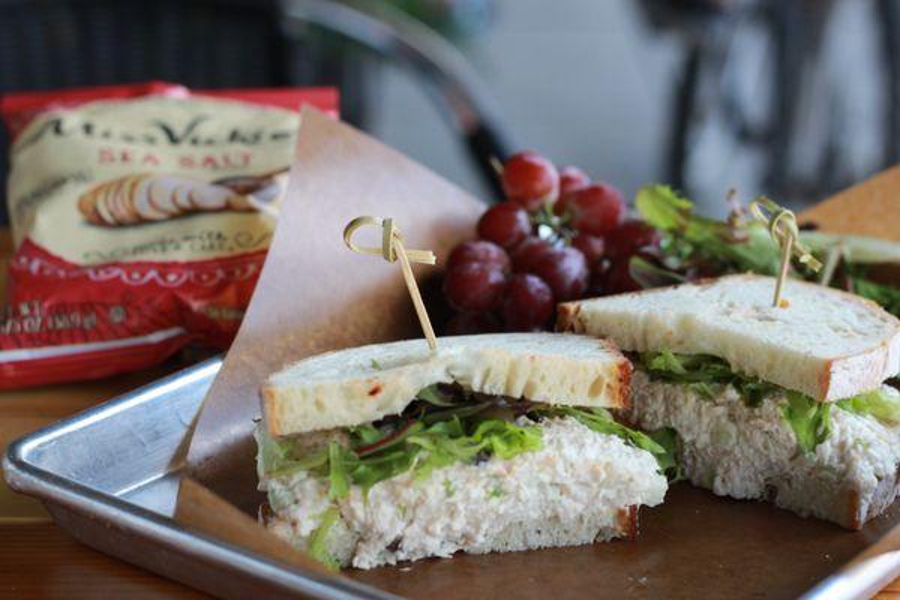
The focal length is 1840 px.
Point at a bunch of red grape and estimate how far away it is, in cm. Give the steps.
Location: (542, 249)
Endpoints: (447, 324), (621, 197)
Apparent span = sqrt((621 - 447)^2 + (324 - 197)^2) = 215 px
True span ≈ 8.0 cm
Distance from the camera = focal length * true span / apparent span = 1840 * 8.0 / 215 = 68.5 cm
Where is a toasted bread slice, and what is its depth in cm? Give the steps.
Location: (450, 363)
Endpoints: (261, 393), (627, 360)
Apparent span = sqrt((627 - 261)^2 + (393 - 360)^2) = 367 px
True span ≈ 10.8 cm
Distance from the camera = focal length * true span / apparent span = 1840 * 10.8 / 367 = 54.1 cm
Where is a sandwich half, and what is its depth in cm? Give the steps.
Location: (455, 450)
Endpoints: (260, 459), (656, 441)
Apparent span = sqrt((656 - 260)^2 + (459 - 441)^2) = 396 px
True span ≈ 11.5 cm
Distance from the camera = focal length * true span / apparent span = 1840 * 11.5 / 396 = 53.4 cm
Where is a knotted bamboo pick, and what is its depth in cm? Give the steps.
Location: (393, 255)
Endpoints: (365, 216), (437, 347)
Apparent span = sqrt((437 - 365)^2 + (347 - 216)^2) = 149 px
True span ≈ 4.3 cm
Distance from the camera = focal length * true span / apparent span = 1840 * 4.3 / 149 = 53.1 cm
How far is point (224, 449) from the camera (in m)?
0.58
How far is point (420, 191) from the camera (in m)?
0.70
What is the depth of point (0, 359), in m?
0.67
